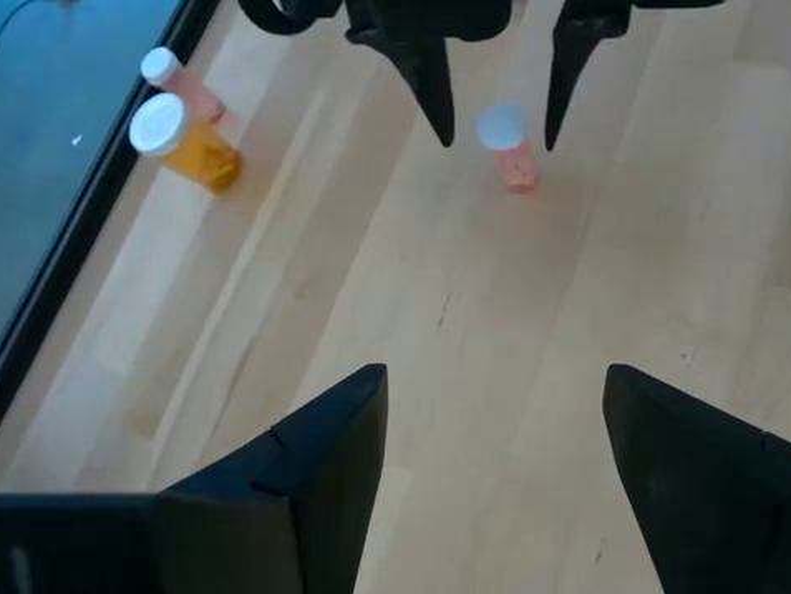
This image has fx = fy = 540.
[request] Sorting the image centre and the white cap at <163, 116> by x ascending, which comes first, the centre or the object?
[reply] the object
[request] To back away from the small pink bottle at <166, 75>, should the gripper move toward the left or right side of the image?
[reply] right
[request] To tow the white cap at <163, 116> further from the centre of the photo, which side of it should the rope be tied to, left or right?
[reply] left
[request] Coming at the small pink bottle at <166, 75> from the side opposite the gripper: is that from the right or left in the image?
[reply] left
